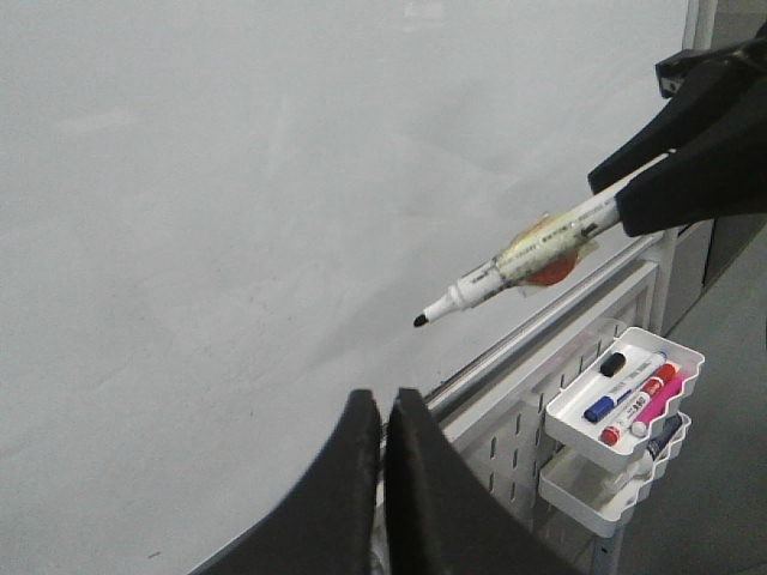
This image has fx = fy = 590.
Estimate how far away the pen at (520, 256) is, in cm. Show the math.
Real span ≈ 9.1 cm
Edges: (423, 311), (615, 205)
Span in the image = √((615 − 423)² + (311 − 205)²) = 219 px
Depth = focal length × real span ÷ span in the image = 590 × 9.1 ÷ 219 = 24.5 cm
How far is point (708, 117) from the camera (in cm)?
24.9
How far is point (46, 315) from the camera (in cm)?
20.9
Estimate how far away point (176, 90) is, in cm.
22.1
